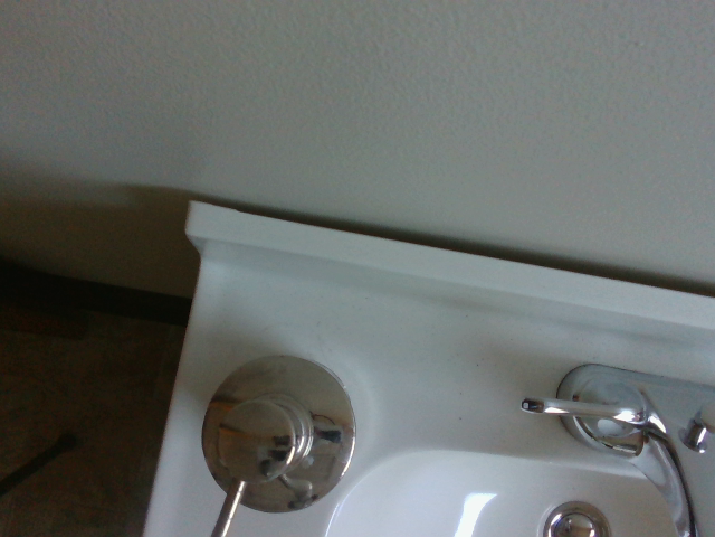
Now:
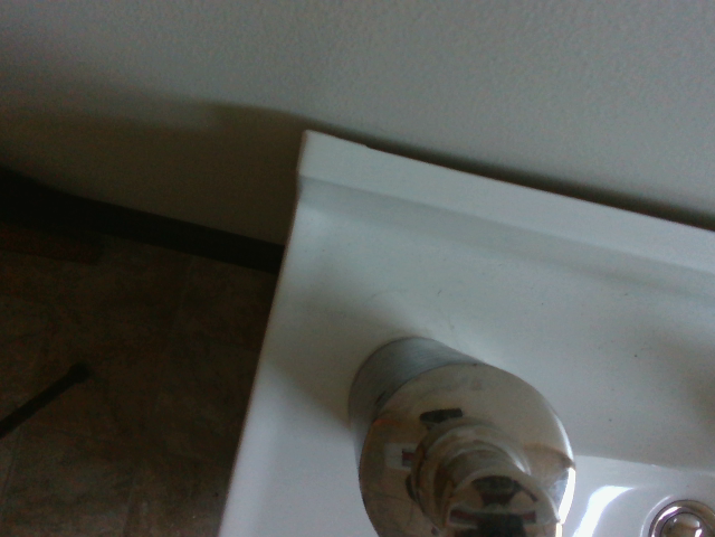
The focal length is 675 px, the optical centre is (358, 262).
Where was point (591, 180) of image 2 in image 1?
[409, 228]
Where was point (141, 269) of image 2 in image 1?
[123, 340]
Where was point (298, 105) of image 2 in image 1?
[186, 185]
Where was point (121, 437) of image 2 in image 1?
[107, 503]
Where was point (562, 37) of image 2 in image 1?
[315, 135]
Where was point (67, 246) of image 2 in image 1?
[52, 322]
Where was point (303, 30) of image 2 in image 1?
[162, 136]
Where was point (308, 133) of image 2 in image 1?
[192, 202]
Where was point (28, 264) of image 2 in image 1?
[18, 342]
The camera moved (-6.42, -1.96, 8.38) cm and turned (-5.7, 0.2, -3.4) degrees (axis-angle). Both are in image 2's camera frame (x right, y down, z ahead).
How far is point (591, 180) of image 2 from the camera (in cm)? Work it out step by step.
In image 1: (409, 228)
Lens distortion: small
Corrected for the turn = (409, 228) rotated by (5.7, -0.2, 3.4) degrees = (411, 163)
Parallax in x = 411 − 591 = -180 px
Pixels from centre = 411 − 358 = 53 px
Depth = (focal length × move right − pixels from centre × move ahead) ÷ parallax = (675 × (-6.42) − 53 × 8.38) ÷ (-180) = (-4333.5 − 444.14) ÷ (-180) = -4777.64 ÷ (-180) = 26.5 cm
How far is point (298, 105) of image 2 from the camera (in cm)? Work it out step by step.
In image 1: (186, 185)
Lens distortion: small
Corrected for the turn = (186, 185) rotated by (5.7, -0.2, 3.4) degrees = (187, 105)
Parallax in x = 187 − 298 = -111 px
Pixels from centre = 187 − 358 = -171 px
Depth = (focal length × move right − pixels from centre × move ahead) ÷ parallax = (675 × (-6.42) − (-171) × 8.38) ÷ (-111) = (-4333.5 − (-1432.98)) ÷ (-111) = -2900.52 ÷ (-111) = 26.1 cm
